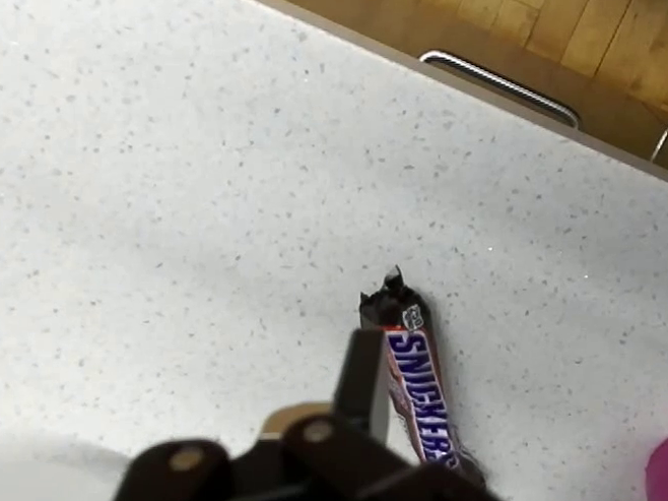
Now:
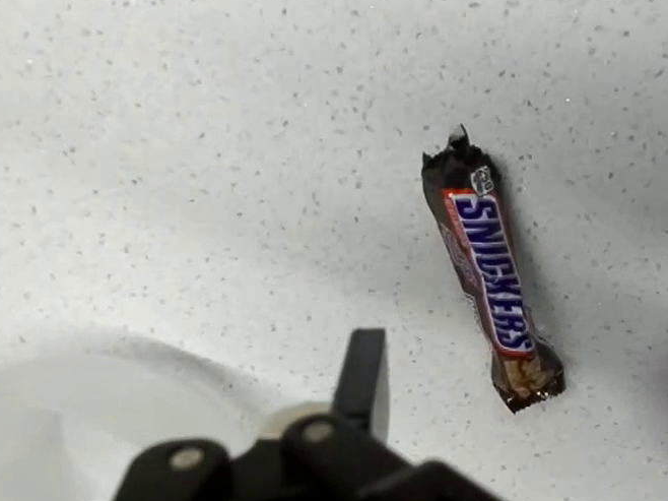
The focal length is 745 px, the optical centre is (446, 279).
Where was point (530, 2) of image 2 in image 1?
[457, 167]
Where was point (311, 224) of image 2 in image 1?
[257, 345]
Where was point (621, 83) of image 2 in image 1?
[535, 237]
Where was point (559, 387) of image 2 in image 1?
hidden
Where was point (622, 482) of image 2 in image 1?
out of view
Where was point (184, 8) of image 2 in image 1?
[149, 157]
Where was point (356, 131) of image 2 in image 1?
[302, 267]
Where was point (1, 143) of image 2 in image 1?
out of view
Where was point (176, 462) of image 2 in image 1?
on the gripper
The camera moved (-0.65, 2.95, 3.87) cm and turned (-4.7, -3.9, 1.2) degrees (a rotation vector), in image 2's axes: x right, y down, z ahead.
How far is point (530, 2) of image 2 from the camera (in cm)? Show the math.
In image 1: (457, 167)
Lens distortion: small
Without the rotation = (457, 167) rotated by (4.7, 3.9, -1.2) degrees = (505, 102)
Parallax in y = 102 - 2 = 100 px
Pixels from centre = 102 - 279 = -177 px
Depth = (focal length · move down - pixels from centre · move ahead) / parallax = (745 · 2.95 - (-177) · 3.87) / 100 = (2197.75 - (-684.99)) / 100 = 2882.74 / 100 = 28.8 cm
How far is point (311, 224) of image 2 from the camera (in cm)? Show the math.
In image 1: (257, 345)
Lens distortion: small
Without the rotation = (257, 345) rotated by (4.7, 3.9, -1.2) degrees = (312, 287)
Parallax in y = 287 - 224 = 63 px
Pixels from centre = 287 - 279 = 8 px
Depth = (focal length · move down - pixels from centre · move ahead) / parallax = (745 · 2.95 - 8 · 3.87) / 63 = (2197.75 - 30.96) / 63 = 2166.79 / 63 = 34.4 cm
